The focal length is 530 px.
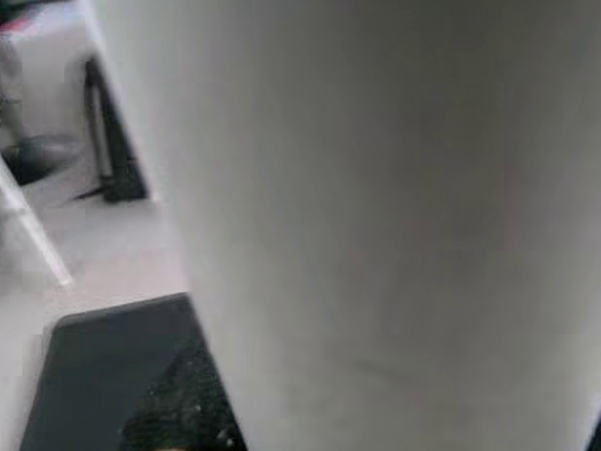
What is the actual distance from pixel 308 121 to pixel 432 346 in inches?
0.98

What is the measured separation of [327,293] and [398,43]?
0.022 m

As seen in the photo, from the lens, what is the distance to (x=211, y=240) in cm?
5.0

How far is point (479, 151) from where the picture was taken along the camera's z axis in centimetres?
3.8

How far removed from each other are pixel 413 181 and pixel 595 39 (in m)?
0.016

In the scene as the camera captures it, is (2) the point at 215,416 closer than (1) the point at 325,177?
No

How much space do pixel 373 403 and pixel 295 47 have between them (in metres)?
0.037

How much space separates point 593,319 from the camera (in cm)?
5.0

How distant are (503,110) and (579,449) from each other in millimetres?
42

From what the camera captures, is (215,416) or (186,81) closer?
(186,81)

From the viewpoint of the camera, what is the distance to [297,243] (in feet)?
0.148

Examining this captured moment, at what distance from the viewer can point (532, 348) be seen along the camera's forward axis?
0.163ft

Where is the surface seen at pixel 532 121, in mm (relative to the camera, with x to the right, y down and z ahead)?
(17, -8, 37)

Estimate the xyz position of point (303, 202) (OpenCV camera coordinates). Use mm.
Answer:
(0, -2, 43)

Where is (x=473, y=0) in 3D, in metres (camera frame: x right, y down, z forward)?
(0.011, -0.015, 0.033)

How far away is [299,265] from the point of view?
0.153ft

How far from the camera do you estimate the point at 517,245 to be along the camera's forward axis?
43mm

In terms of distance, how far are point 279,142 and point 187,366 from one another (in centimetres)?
3.6

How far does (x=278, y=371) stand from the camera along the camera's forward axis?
0.182 feet

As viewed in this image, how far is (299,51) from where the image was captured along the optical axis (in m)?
0.037
